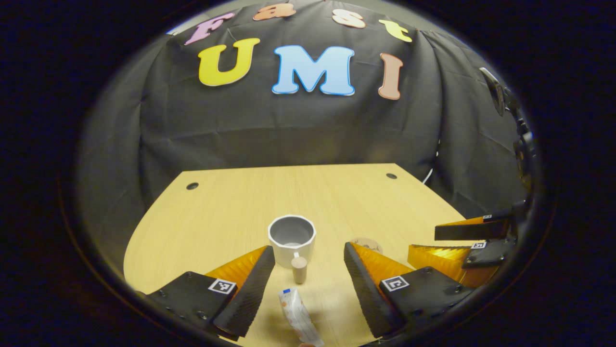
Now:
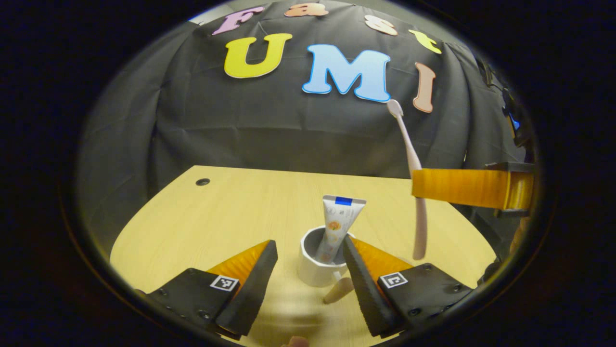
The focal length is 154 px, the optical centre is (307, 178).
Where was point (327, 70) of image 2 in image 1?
[294, 70]
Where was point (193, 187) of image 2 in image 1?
[184, 192]
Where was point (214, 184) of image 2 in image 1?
[202, 187]
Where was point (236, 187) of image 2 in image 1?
[223, 187]
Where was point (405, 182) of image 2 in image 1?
[378, 167]
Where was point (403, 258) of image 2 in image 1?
[371, 236]
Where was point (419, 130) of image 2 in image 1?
[388, 117]
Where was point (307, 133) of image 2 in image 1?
[281, 131]
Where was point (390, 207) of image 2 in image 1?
[360, 192]
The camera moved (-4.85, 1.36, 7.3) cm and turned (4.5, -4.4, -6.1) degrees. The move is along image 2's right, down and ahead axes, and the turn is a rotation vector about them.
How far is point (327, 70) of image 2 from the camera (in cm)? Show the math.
In image 1: (294, 70)
Lens distortion: too large to triangulate
Depth ≈ 51.4 cm
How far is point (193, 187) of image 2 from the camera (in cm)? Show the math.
In image 1: (184, 192)
Lens distortion: too large to triangulate
Depth ≈ 45.5 cm
